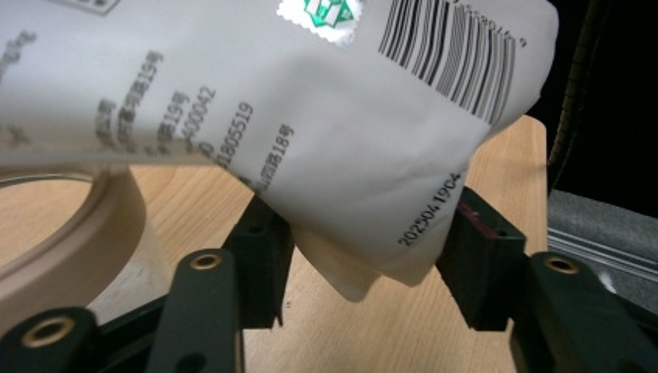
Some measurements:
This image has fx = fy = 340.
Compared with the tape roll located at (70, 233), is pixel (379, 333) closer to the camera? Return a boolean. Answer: False
